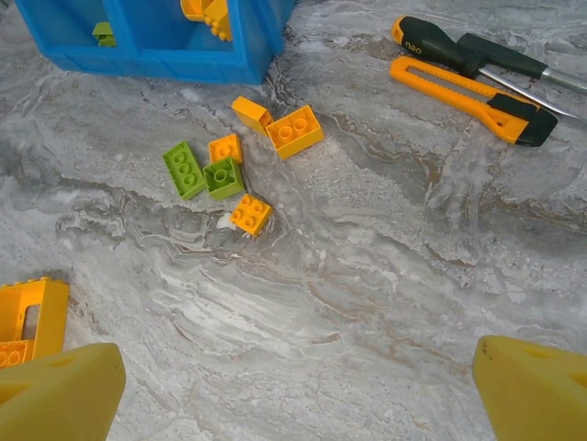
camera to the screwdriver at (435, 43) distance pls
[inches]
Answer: 13.0in
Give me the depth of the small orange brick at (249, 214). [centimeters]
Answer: 34.2cm
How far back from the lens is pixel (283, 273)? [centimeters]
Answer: 32.3cm
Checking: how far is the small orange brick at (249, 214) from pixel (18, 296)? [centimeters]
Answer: 27.1cm
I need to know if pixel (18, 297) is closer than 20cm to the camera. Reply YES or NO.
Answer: NO
